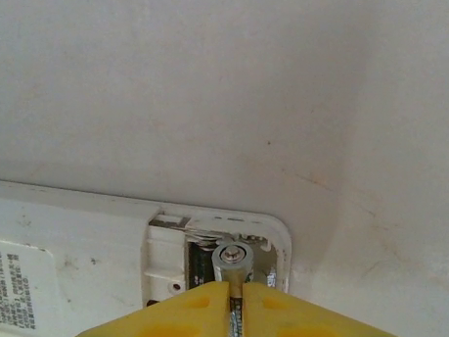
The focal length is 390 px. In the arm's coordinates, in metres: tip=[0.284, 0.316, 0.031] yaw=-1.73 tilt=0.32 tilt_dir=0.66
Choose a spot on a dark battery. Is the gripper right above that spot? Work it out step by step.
Dark battery: at (200, 254)
Spot straight below the gripper: (251, 267)
Error right in the image ≈ -0.010 m
Error up in the image ≈ 0.011 m
Image right, in the arm's axes = (cos(yaw), sin(yaw)) = (cos(-1.73), sin(-1.73)) = (-0.159, -0.987)
Image up, in the arm's axes = (-sin(yaw), cos(yaw)) = (0.987, -0.159)
Move = error right × image right + error up × image up = -0.010 × (-0.159, -0.987) + 0.011 × (0.987, -0.159) = (0.012, 0.008) m
Goal = tip + move = (0.284, 0.316) + (0.012, 0.008) = (0.296, 0.324) m
Length of the move = √(0.012² + 0.008²) = 0.014 m
Lined up (within 0.02 m)? 0.014 < 0.02, so yes
